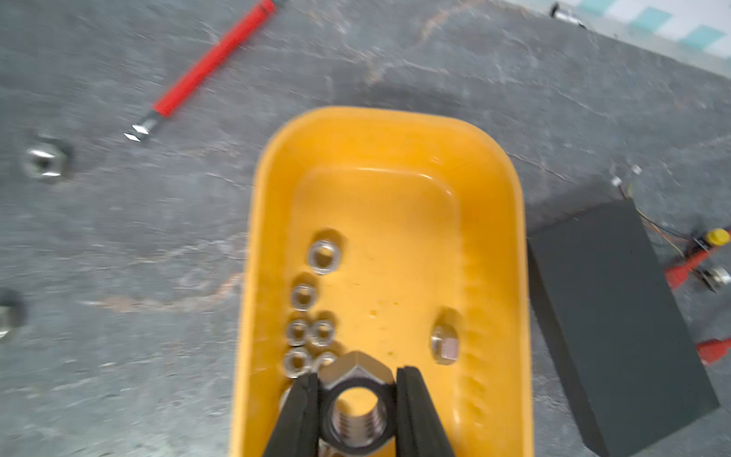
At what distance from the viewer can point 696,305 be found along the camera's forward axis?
28.4 cm

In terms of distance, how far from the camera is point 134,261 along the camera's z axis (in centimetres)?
22.2

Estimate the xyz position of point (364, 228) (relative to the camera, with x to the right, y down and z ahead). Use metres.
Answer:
(-0.001, 0.000, 0.246)

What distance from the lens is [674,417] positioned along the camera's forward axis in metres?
0.24

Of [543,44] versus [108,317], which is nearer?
[108,317]

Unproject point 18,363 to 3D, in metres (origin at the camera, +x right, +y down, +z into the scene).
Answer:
(-0.238, 0.087, 0.203)

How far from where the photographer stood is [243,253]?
0.23m

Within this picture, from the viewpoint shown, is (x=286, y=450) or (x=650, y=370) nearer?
(x=286, y=450)

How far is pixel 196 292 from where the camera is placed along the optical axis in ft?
0.74

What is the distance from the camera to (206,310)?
8.84 inches

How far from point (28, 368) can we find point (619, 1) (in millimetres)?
598

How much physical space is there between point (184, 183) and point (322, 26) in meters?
0.17

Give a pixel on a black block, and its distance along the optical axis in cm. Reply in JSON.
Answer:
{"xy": [611, 320], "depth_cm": 24.1}

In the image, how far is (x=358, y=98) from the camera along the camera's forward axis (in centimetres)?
26.6

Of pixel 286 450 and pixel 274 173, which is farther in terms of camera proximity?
pixel 274 173

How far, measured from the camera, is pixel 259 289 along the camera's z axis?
0.18 m

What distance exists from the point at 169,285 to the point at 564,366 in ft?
1.00

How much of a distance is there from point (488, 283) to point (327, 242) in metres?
0.12
